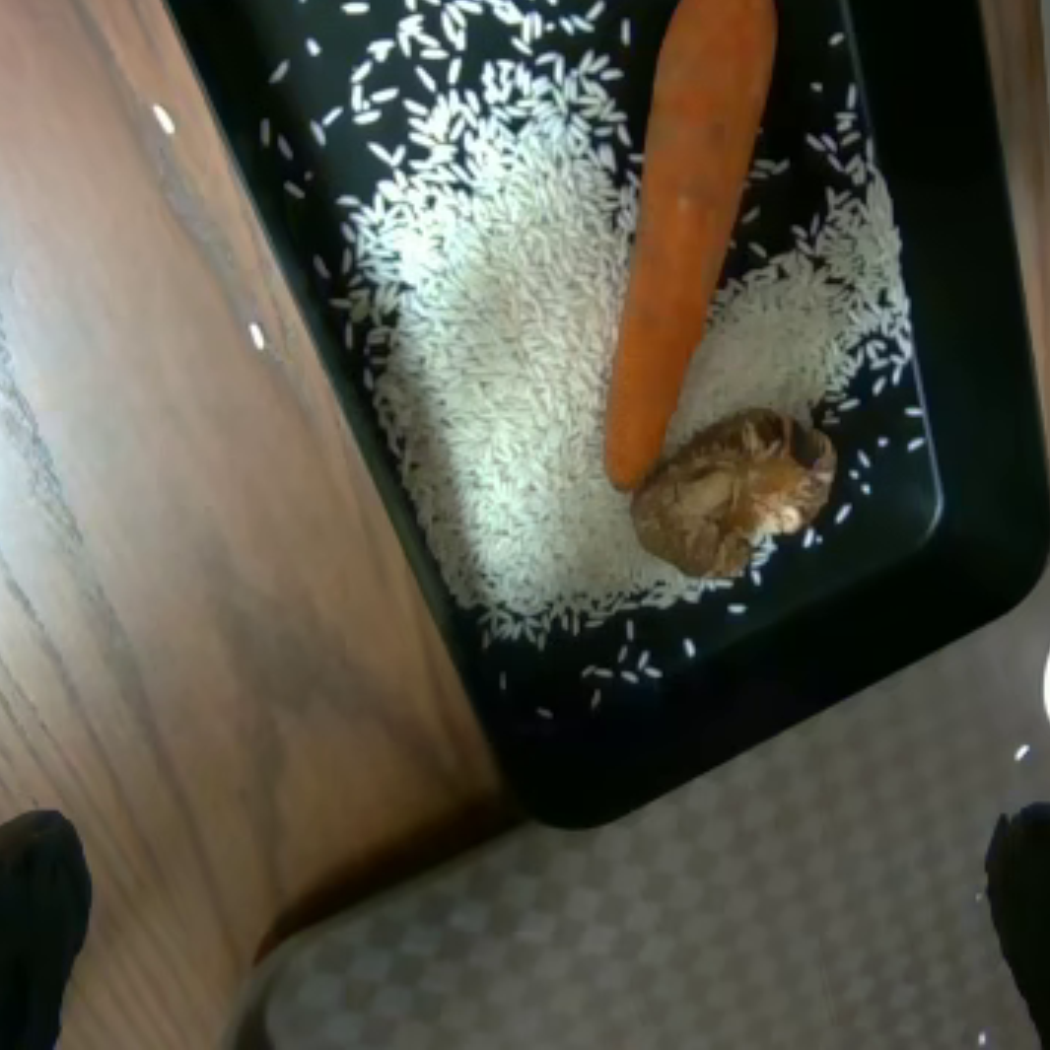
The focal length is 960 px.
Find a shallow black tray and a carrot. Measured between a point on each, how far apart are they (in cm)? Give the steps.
Shallow black tray: at (912, 575), depth ≈ 32.9 cm
Carrot: at (723, 34), depth ≈ 23.4 cm
Offset in the image plane ≈ 16.1 cm
Depth offset = 32.9 - 23.4 = 9.5 cm
Distance = √(offset in the image plane² + depth offset²) = √(16.1² + 9.5²) = 18.7 cm
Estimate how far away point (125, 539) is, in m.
0.253
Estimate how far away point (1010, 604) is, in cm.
30.9
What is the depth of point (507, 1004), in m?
0.334
